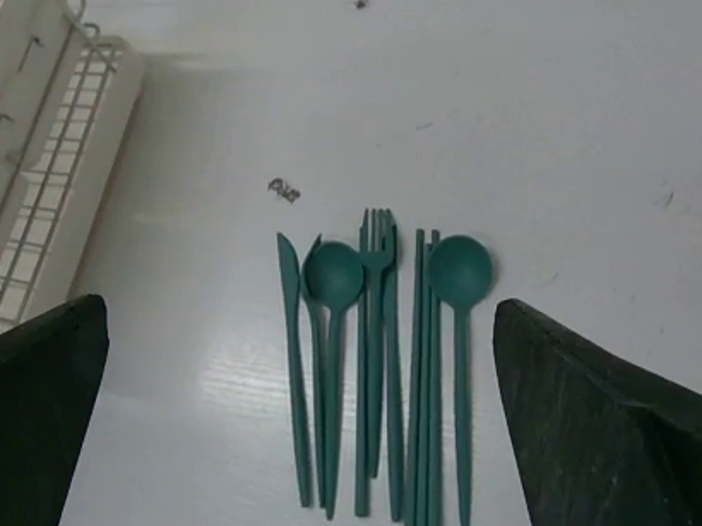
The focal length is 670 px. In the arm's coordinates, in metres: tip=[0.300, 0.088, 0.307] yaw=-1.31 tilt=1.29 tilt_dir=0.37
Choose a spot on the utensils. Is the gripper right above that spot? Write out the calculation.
Utensils: pixel (377, 352)
Where the gripper would land: (493, 436)
Offset right in the image ≈ -0.069 m
Offset up in the image ≈ 0.056 m
Image right, in the arm's axes = (cos(yaw), sin(yaw)) = (cos(-1.31), sin(-1.31)) = (0.258, -0.966)
Image up, in the arm's axes = (-sin(yaw), cos(yaw)) = (0.966, 0.258)
Move = offset right · image right + offset up · image up = -0.069 · (0.258, -0.966) + 0.056 · (0.966, 0.258) = (0.036, 0.081) m
New position = tip + move = (0.300, 0.088) + (0.036, 0.081) = (0.336, 0.169) m
Distance to move = √(0.036² + 0.081²) = 0.089 m
Lined up (within 0.02 m)? 0.089 ≥ 0.02, so no
